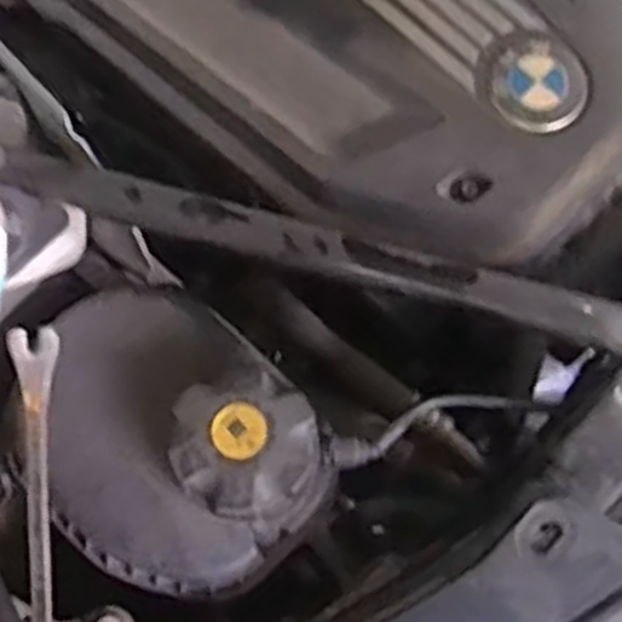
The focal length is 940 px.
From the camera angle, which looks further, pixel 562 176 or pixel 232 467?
pixel 562 176

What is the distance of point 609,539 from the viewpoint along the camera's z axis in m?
0.53

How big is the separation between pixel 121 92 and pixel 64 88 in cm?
6.0

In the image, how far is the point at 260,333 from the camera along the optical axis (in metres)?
0.80

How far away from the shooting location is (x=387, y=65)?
2.059 ft

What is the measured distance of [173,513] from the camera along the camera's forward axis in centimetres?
53.0

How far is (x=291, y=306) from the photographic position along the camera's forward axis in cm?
65.0

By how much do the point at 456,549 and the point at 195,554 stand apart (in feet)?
0.47

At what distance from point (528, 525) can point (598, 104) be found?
28.0 centimetres

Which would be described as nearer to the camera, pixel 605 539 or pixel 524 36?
pixel 605 539

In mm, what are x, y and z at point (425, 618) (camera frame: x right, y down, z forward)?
(59, 159, 499)

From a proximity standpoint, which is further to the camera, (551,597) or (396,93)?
(396,93)

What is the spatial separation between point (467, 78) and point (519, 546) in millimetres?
299

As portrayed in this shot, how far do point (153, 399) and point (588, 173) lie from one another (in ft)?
1.05

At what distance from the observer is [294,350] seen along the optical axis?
79.8 cm

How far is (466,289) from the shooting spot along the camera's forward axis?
0.55 metres

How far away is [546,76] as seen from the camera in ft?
2.03

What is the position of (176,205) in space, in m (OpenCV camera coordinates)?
(-0.080, -0.063, 0.557)

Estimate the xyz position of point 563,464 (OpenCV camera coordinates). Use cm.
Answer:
(14.1, 8.5, 53.9)

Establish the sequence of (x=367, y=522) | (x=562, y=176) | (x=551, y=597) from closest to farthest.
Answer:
(x=551, y=597)
(x=562, y=176)
(x=367, y=522)

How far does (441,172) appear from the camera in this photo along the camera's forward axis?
60.9 cm

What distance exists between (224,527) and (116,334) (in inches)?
5.24

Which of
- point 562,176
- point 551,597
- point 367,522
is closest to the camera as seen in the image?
point 551,597
